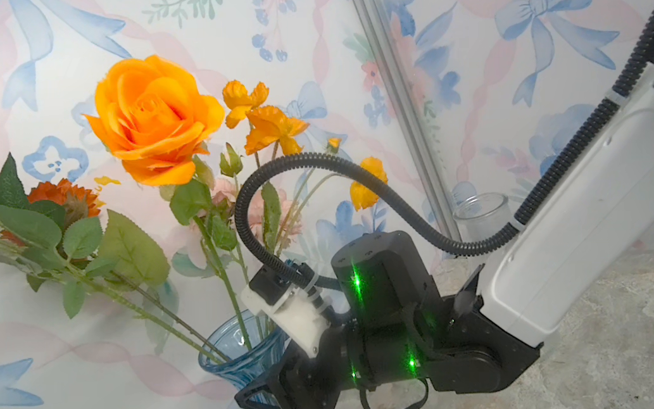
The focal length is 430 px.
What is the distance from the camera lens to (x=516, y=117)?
2.445 feet

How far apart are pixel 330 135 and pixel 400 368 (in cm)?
48.0

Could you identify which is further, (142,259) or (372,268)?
(142,259)

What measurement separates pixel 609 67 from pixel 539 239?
0.482 meters

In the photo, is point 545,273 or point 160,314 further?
point 160,314

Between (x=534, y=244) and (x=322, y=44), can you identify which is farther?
(x=322, y=44)

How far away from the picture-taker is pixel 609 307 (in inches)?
21.82

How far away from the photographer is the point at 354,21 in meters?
0.829

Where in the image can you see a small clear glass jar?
(479,216)

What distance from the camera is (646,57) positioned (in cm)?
24.6

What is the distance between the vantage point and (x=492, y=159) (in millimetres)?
811

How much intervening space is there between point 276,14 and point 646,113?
1.996 feet

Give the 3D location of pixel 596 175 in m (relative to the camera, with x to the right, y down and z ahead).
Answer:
(0.161, -0.016, 0.250)

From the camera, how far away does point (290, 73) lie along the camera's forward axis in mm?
727

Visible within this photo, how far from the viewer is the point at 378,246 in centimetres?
34.8

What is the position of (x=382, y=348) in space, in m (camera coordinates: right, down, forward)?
(0.049, 0.117, 0.362)

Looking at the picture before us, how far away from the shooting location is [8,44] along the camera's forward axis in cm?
49.2

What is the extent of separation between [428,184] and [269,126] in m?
0.573
